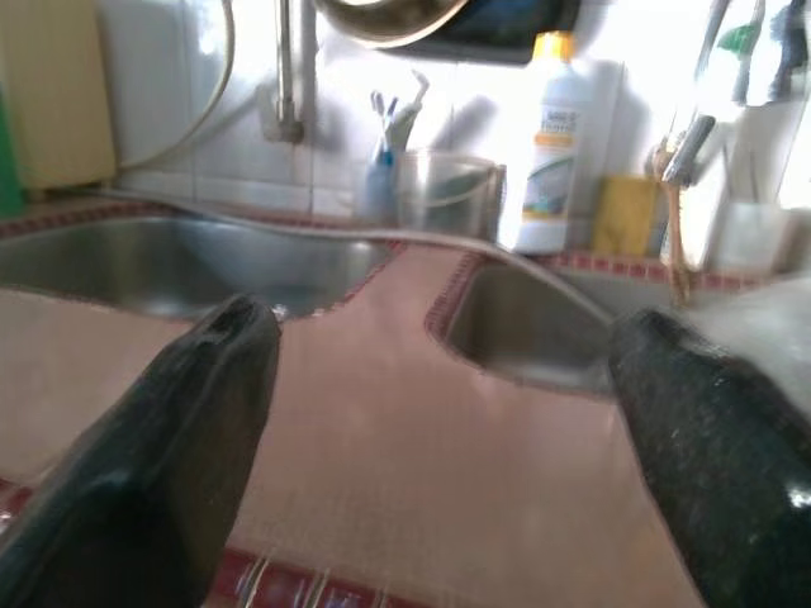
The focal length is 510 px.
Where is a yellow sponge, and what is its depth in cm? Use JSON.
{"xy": [627, 215], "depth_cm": 59.2}
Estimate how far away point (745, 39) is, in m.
0.494
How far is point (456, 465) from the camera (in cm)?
21.9
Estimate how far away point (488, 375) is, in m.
0.297
